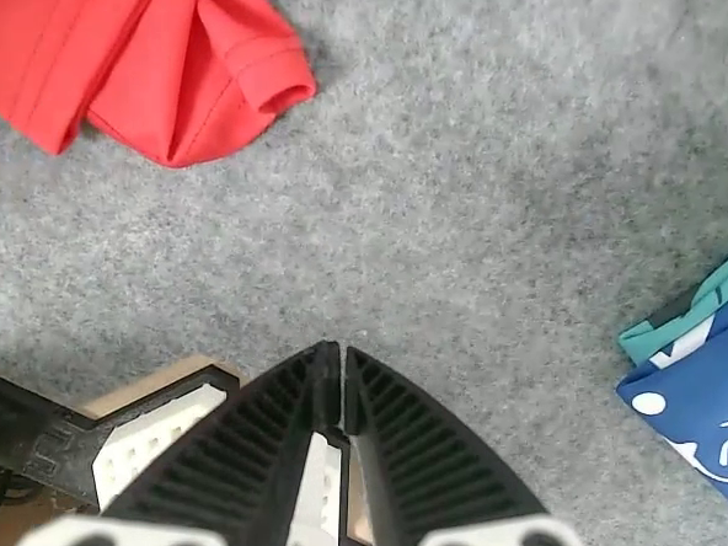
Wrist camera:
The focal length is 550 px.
(1) Depth of point column 587, row 403 from the viewer (millimetres)?
Solution: The depth is 237 mm.
(2) Please compare point column 0, row 267 and point column 182, row 498 and say which is nearer to the camera.
Solution: Closer: point column 182, row 498
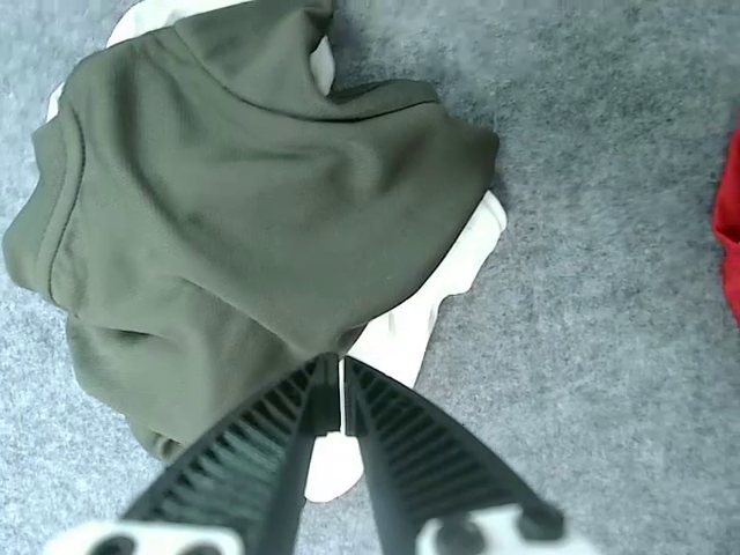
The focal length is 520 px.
(3) Depth of the olive-green shirt at column 243, row 220 from the viewer (millimetres)?
Solution: The depth is 195 mm.
(4) Please compare point column 253, row 526 and point column 598, row 249 and say which is nearer to the camera.
Solution: Closer: point column 253, row 526
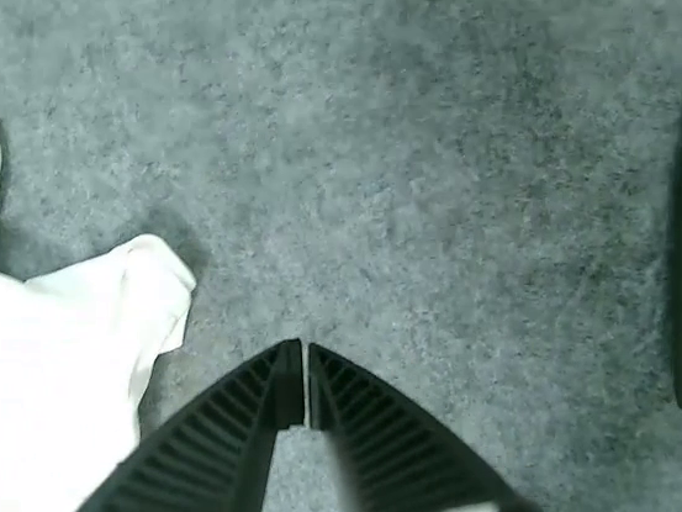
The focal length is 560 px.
(5) Depth of the white shirt at column 28, row 373 from the viewer (millimetres)?
Solution: The depth is 266 mm.
